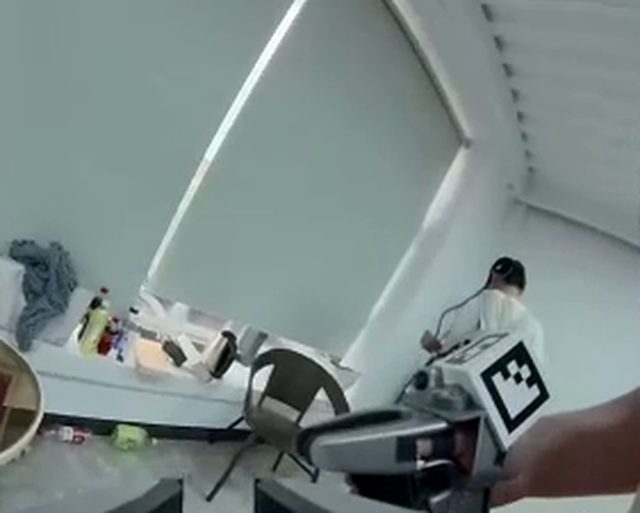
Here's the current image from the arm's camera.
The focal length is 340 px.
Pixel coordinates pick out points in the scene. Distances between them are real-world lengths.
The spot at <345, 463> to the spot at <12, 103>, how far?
130.5 cm
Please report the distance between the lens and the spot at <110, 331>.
112.4 cm
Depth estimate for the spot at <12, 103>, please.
80.0 cm
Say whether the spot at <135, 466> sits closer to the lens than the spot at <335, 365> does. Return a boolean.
true
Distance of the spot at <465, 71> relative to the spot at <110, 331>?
269.7 cm
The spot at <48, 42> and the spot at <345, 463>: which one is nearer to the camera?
the spot at <345, 463>
